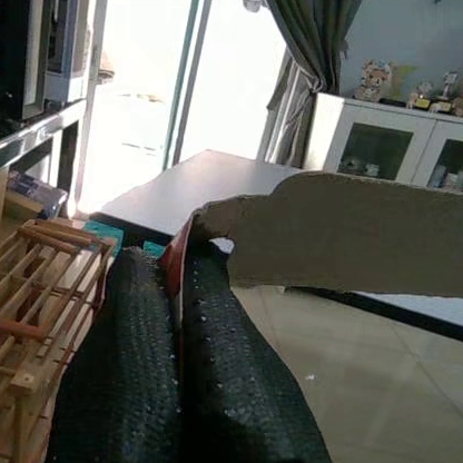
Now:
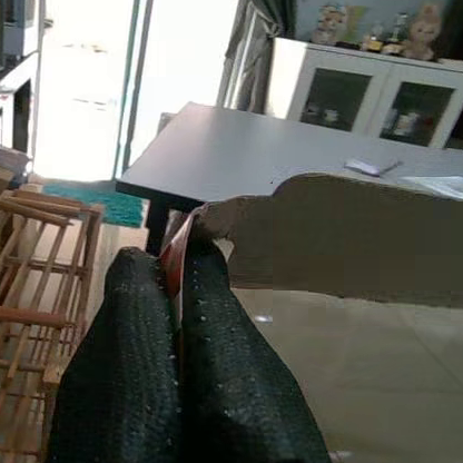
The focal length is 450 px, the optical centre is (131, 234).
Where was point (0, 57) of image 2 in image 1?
[39, 102]
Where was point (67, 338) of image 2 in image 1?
[48, 353]
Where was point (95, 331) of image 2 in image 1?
on the gripper
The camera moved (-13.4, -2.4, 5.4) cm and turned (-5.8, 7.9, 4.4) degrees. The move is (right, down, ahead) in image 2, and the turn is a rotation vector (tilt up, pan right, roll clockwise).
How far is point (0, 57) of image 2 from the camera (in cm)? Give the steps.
Match in image 1: (39, 102)
Lens distortion: small
Corrected for the turn = (39, 102) rotated by (5.8, -7.9, -4.4) degrees = (-45, 55)
Shift in x = -45 - 0 = -45 px
Pixels from centre = -45 - 131 = -176 px
Depth = (focal length · move right - pixels from centre · move ahead) / shift = (450 · (-13.4) - (-176) · 5.4) / (-45) = (-6030 - (-950.4)) / (-45) = -5079.6 / (-45) = 112.9 cm
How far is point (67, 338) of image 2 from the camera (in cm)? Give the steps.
Match in image 1: (48, 353)
Lens distortion: small
Corrected for the turn = (48, 353) rotated by (5.8, -7.9, -4.4) degrees = (-8, 317)
Shift in x = -8 - 67 = -75 px
Pixels from centre = -8 - 131 = -139 px
Depth = (focal length · move right - pixels from centre · move ahead) / shift = (450 · (-13.4) - (-139) · 5.4) / (-75) = (-6030 - (-750.6)) / (-75) = -5279.4 / (-75) = 70.4 cm
